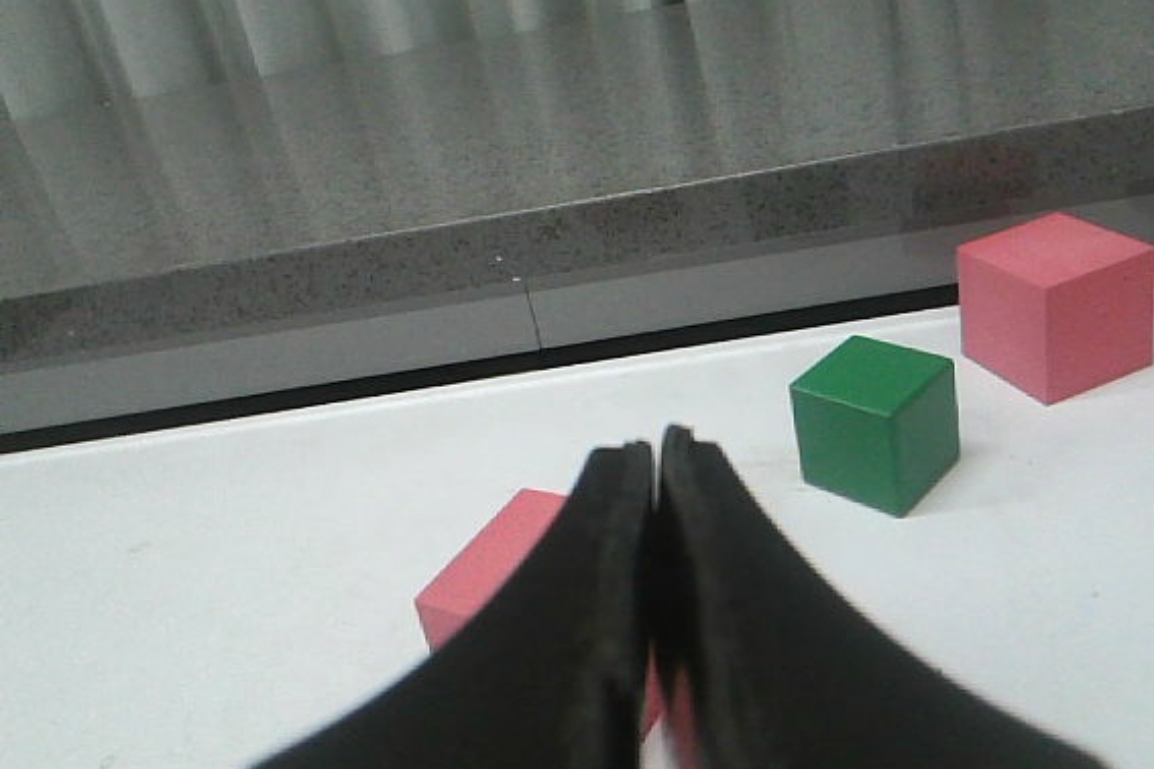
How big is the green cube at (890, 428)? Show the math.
Physical size ≈ 7.3 cm
Opposite edges: (792, 404), (958, 445)
Apparent size = √((958 - 792)² + (445 - 404)²) = 171 px
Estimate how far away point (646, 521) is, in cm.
10.3
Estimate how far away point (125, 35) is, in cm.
113.0
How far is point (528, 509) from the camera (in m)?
0.35
